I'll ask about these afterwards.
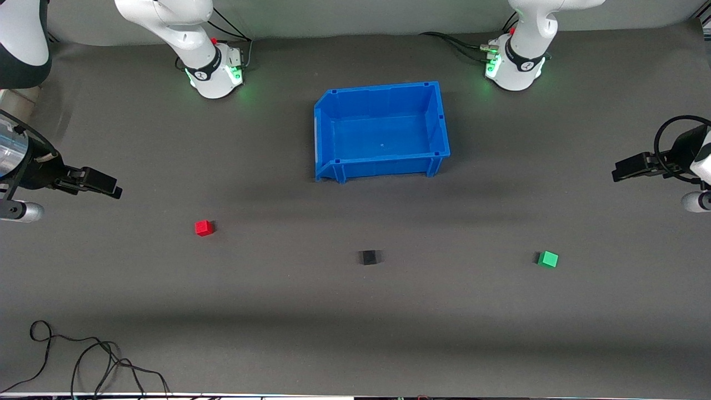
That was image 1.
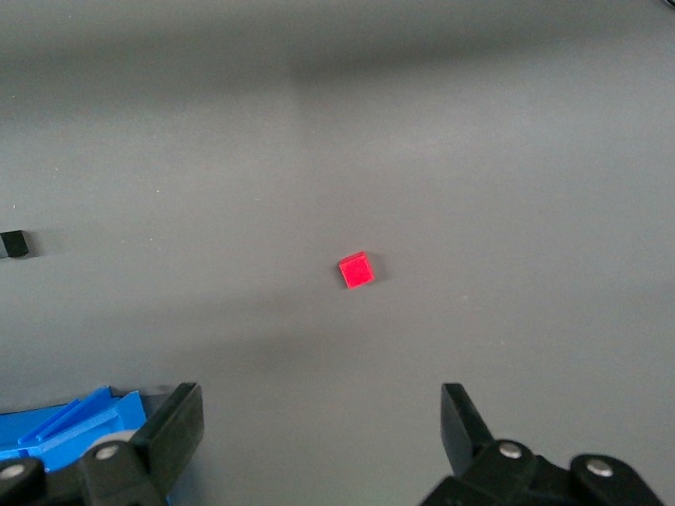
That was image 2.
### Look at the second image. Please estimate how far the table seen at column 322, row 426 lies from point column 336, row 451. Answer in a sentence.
Between the table seen at column 322, row 426 and point column 336, row 451, the distance is 0.049m.

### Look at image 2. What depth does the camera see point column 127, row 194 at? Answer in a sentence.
The distance from the camera to point column 127, row 194 comes out to 0.574m.

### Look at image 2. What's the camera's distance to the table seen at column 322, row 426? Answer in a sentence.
The camera is separated from the table seen at column 322, row 426 by 0.627m.

